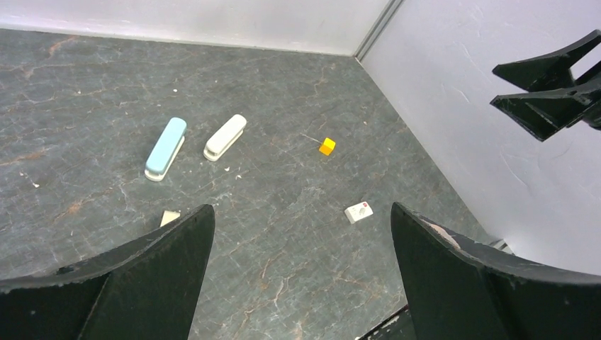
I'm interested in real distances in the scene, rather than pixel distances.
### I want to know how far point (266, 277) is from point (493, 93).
70.6 centimeters

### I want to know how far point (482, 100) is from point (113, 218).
85.2 centimeters

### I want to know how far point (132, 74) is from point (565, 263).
103.4 centimeters

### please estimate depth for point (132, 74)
58.3 centimeters

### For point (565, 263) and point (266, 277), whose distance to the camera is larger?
Point (565, 263)

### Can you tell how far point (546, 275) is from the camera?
6.4 centimeters

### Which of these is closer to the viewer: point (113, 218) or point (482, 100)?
Point (113, 218)

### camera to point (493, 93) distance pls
76.5 centimeters

